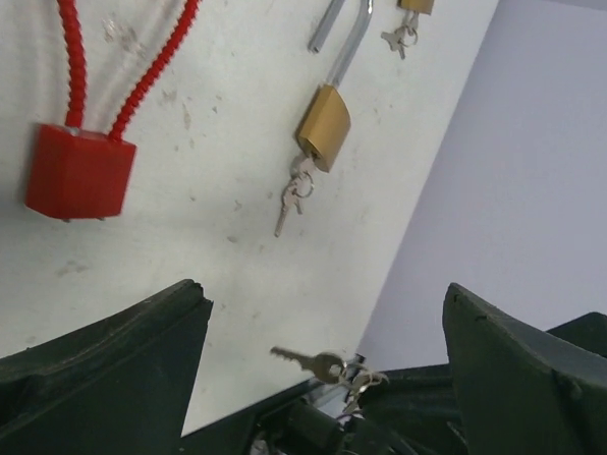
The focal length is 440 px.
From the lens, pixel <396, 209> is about 25.5 inches away.
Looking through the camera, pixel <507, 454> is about 3.3 inches away.
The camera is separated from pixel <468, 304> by 4.5 inches.
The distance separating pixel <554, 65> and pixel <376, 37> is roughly 22.1 inches.
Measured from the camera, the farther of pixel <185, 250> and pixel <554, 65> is pixel <554, 65>.
